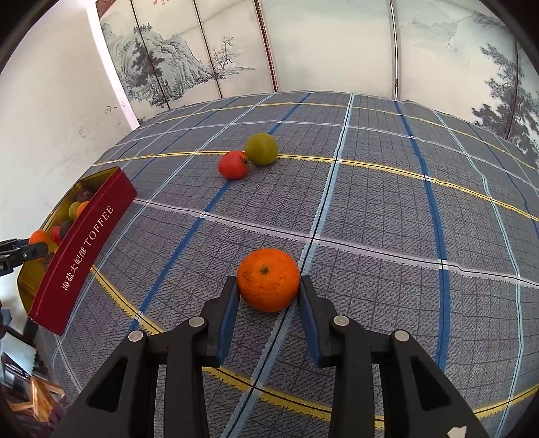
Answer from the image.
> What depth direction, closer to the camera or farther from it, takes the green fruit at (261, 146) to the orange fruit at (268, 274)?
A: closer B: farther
A: closer
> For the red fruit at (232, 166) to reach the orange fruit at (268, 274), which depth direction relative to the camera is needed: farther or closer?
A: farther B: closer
B: closer
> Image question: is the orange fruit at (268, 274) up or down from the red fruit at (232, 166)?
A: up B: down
B: down
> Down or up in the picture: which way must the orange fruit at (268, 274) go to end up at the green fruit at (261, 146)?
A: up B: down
A: up
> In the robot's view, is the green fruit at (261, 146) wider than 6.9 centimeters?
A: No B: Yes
A: No
